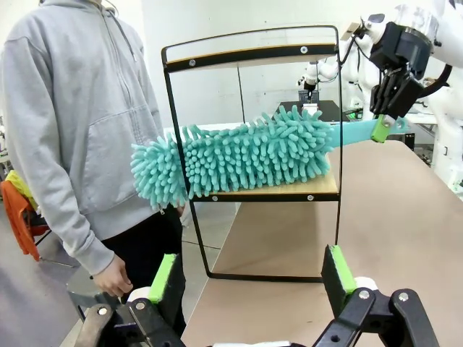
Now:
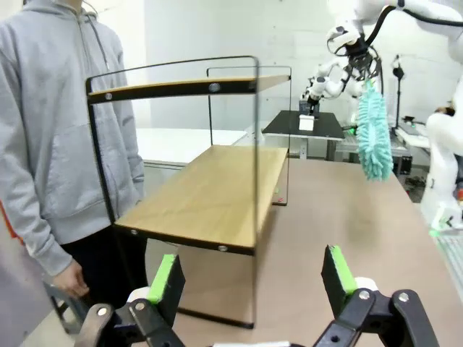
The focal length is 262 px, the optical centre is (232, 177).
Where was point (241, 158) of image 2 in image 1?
hidden
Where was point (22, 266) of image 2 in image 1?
[39, 281]
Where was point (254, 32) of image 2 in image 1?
[246, 28]
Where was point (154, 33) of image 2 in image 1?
[152, 35]
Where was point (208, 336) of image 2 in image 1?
[288, 299]
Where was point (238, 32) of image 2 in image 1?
[230, 30]
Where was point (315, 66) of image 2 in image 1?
hidden
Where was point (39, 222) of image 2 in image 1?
[78, 217]
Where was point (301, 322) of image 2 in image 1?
[367, 272]
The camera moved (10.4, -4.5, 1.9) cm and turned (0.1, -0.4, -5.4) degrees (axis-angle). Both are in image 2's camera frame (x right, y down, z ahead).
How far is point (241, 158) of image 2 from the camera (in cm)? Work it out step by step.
Same point in image 1: hidden, so can't triangulate
Depth by eye ≈ 56.6 cm
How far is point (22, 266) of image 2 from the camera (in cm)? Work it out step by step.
Same point in image 1: (39, 281)
Lens distortion: too large to triangulate
Depth by eye ≈ 148.1 cm
